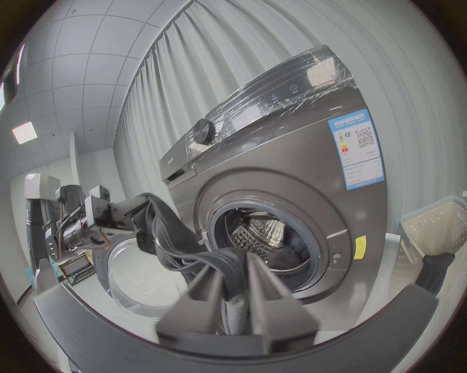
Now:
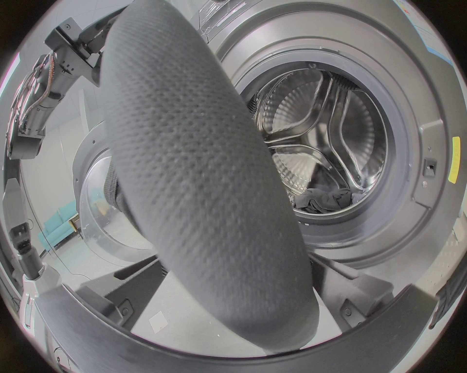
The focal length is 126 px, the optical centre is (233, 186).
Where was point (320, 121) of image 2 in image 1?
hidden
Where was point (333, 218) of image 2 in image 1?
[290, 273]
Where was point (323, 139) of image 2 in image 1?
hidden
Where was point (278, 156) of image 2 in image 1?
[254, 220]
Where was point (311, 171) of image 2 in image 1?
[281, 229]
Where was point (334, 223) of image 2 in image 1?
[291, 276]
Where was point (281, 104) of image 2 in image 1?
hidden
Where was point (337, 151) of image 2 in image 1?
hidden
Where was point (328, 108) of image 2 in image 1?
hidden
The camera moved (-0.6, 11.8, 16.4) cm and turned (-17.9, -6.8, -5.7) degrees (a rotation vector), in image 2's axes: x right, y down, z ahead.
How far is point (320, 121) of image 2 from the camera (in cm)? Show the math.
Match in image 1: hidden, so can't triangulate
Estimated depth ≈ 31.9 cm
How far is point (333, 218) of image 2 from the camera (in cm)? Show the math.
Match in image 1: (290, 273)
Lens distortion: too large to triangulate
Estimated depth ≈ 21.8 cm
